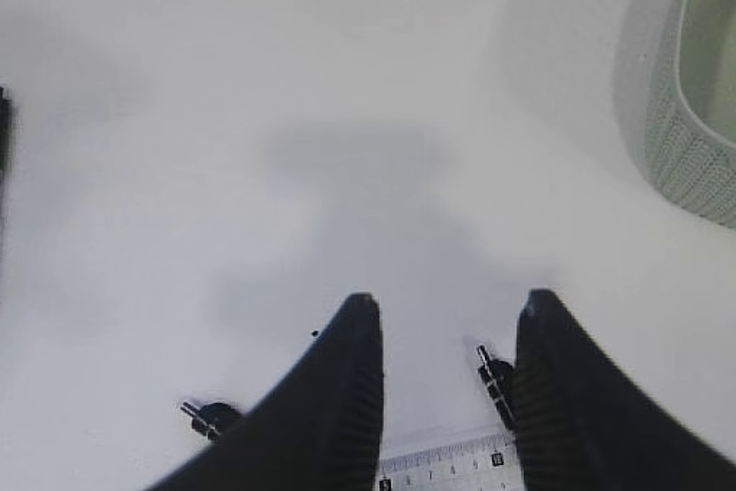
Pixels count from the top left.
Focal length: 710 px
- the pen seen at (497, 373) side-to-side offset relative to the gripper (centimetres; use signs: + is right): +2.6
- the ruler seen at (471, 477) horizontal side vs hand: right
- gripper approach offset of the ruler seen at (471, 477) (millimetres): 127
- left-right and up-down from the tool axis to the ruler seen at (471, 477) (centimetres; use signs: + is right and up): [+1.3, -18.0]
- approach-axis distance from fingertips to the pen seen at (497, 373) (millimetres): 160
